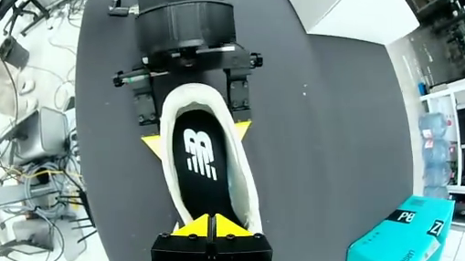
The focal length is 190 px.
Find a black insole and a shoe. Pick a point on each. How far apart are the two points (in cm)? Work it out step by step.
Black insole: at (198, 134), depth ~ 21.3 cm
Shoe: at (206, 169), depth ~ 21.4 cm
Offset across the image ~ 3.9 cm
Depth offset = 21.4 - 21.3 = 0.1 cm
Straight-line distance = sqrt(offset across the image**2 + depth offset**2) = sqrt(3.9**2 + 0.1**2) = 3.9 cm
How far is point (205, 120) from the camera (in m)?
0.214
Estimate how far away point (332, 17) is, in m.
0.217
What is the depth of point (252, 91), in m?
0.262
